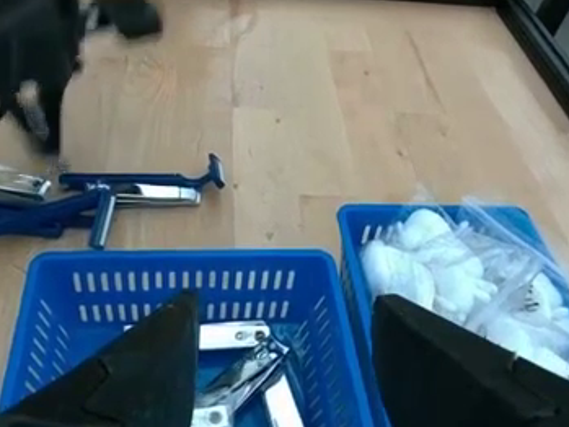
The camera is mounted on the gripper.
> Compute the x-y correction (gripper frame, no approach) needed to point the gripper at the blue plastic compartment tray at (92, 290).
left by 8.3 centimeters and down by 7.5 centimeters
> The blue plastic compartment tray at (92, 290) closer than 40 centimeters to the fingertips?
yes
